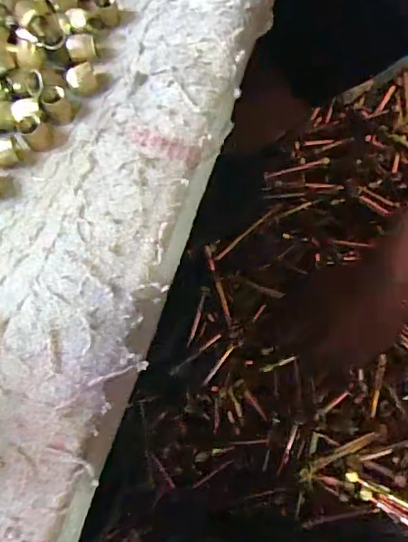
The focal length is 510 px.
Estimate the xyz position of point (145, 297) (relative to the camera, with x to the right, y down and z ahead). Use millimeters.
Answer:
(-24, 11, 205)

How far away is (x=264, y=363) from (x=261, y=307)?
0.064m

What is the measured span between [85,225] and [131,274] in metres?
0.028

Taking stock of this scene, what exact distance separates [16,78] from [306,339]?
1.400ft

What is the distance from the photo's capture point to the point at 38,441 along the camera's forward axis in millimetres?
181

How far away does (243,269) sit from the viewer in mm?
599

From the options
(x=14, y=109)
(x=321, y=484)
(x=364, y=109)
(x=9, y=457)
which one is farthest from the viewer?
(x=364, y=109)

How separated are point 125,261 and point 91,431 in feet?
0.221

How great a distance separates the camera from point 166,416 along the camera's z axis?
0.576 meters

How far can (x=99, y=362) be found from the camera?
0.631 feet

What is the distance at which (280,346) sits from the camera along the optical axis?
57.0 cm

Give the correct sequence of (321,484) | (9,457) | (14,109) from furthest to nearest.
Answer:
(321,484) → (14,109) → (9,457)

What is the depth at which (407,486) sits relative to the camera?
0.528 m

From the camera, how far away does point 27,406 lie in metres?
0.183

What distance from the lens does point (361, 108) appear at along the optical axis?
799 mm

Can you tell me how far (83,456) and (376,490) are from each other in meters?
0.423

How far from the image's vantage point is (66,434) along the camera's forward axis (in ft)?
0.601

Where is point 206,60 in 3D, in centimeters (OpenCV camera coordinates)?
(0.1, -9.6, 23.5)

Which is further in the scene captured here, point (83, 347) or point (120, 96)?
point (120, 96)

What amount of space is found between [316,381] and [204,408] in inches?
5.12

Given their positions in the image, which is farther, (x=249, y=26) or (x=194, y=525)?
(x=194, y=525)

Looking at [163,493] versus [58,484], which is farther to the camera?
[163,493]

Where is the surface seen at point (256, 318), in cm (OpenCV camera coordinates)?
(6.0, 5.5, 57.7)
